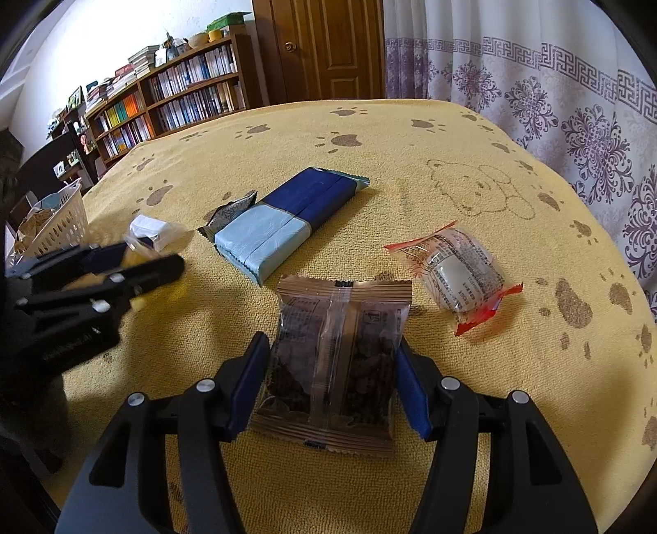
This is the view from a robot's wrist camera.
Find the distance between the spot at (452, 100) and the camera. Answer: ~64.8 cm
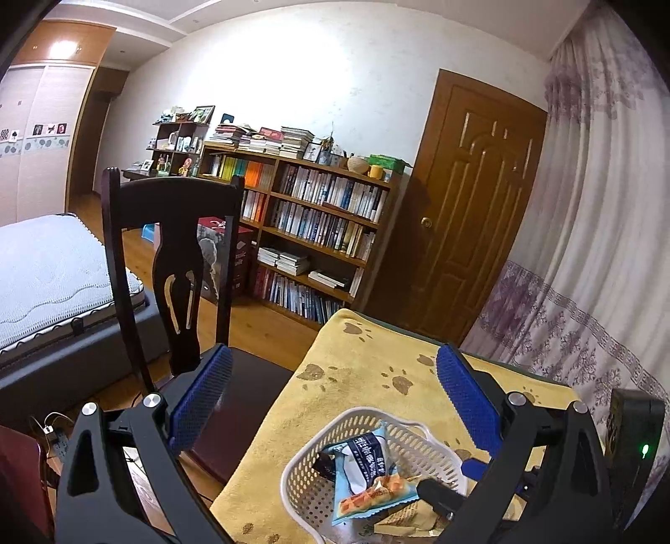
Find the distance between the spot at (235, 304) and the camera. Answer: ~184.0 cm
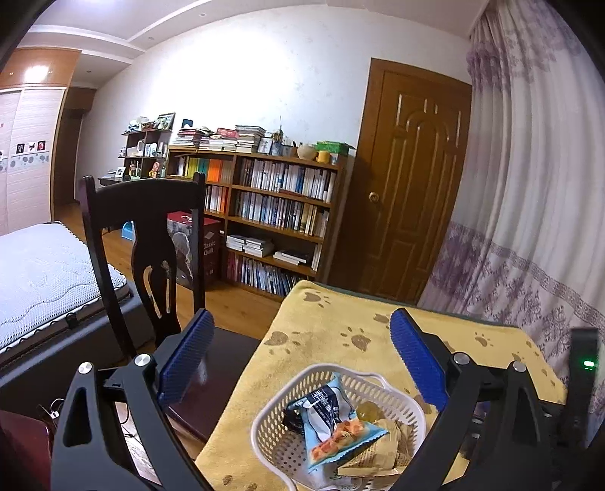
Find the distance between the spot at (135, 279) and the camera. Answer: ~49.0 cm
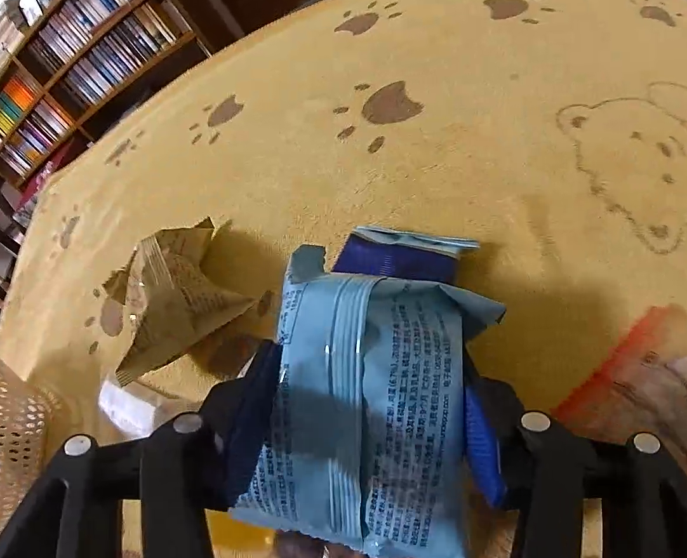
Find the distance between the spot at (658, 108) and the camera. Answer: ~14.7 cm
